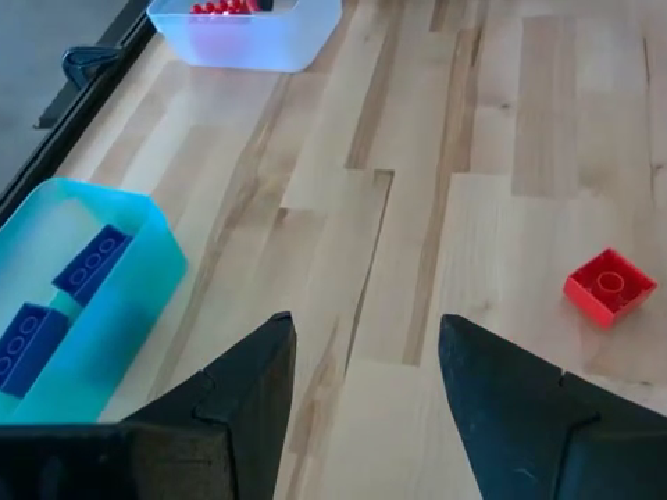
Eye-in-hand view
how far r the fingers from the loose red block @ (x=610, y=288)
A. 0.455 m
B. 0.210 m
B
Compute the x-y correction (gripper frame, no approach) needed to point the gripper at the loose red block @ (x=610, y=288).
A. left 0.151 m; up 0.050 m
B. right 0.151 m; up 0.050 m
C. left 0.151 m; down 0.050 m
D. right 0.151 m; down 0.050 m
D
